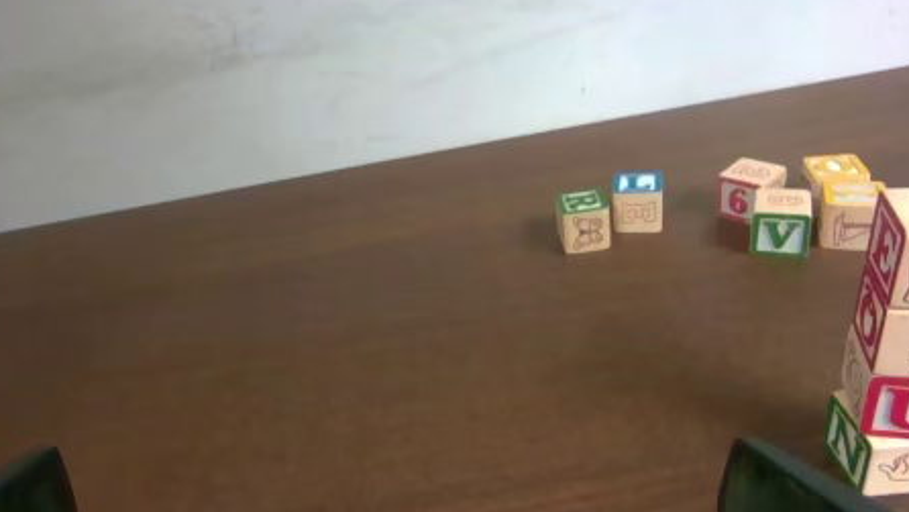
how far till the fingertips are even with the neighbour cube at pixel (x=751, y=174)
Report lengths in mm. About 326mm, forward only.
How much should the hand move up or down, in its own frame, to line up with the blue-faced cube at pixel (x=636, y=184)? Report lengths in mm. You'd move 84mm down.
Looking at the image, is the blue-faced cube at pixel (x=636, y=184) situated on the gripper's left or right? The blue-faced cube at pixel (x=636, y=184)? right.
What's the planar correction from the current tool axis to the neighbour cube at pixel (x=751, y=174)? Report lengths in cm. You'd move 22.3cm to the right and 7.2cm down.
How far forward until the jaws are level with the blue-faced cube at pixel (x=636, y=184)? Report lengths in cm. 33.8cm or so.
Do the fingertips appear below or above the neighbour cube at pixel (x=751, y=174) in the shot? In the shot, the fingertips are below the neighbour cube at pixel (x=751, y=174).
